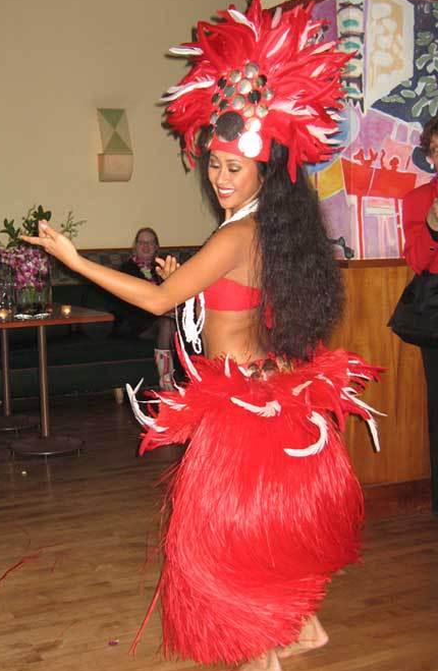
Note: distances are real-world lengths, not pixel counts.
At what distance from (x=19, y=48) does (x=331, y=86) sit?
4959 mm

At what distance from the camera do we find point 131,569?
3.13m

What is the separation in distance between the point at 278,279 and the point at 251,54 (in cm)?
58

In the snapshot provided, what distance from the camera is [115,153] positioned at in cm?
691

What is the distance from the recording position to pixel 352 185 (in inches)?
137

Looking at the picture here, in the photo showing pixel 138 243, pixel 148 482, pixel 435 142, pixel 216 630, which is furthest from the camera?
pixel 138 243

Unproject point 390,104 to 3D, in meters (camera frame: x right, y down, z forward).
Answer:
(0.67, -0.90, 3.53)

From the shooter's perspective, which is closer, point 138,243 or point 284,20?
point 284,20

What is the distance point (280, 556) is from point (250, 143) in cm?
101

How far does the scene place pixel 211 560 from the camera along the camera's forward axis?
2.13m

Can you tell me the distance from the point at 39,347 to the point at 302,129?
9.53 ft

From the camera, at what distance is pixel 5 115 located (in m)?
6.64

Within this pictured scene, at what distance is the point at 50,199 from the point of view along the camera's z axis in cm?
684

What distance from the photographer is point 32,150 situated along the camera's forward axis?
22.1ft

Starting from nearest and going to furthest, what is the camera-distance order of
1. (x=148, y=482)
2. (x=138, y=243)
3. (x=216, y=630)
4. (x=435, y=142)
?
(x=216, y=630)
(x=435, y=142)
(x=148, y=482)
(x=138, y=243)

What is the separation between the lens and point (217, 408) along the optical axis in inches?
86.1

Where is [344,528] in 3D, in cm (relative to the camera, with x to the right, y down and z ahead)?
(32, 50, 230)

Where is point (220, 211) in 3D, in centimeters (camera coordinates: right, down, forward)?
(0, -36, 260)

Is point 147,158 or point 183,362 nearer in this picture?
point 183,362

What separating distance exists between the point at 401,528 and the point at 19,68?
15.4 feet

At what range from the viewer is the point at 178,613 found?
217 centimetres

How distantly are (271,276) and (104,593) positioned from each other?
1.32m

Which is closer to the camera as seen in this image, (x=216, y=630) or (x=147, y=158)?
(x=216, y=630)
